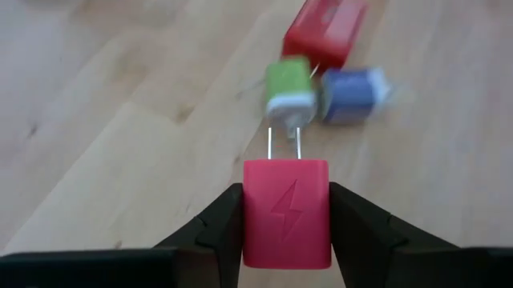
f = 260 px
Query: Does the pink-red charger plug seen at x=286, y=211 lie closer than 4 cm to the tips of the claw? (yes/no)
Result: Yes.
